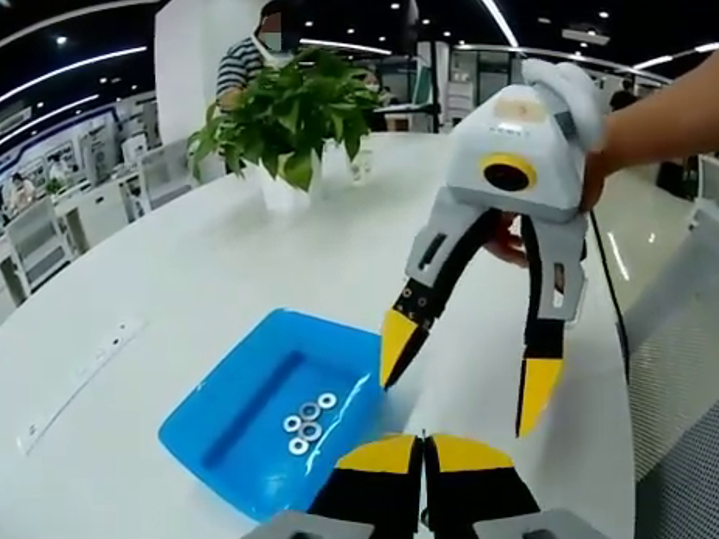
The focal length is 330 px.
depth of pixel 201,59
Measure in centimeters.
Its depth is about 243.3 cm.
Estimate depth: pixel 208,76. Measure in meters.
Looks like 2.580 m.
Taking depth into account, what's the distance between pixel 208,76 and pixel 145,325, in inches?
125.0 in or so.
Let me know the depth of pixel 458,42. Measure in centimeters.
Pixel 458,42 sits about 476.1 cm away.
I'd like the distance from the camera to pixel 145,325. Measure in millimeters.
Approximately 394 mm.
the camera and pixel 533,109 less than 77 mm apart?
No.
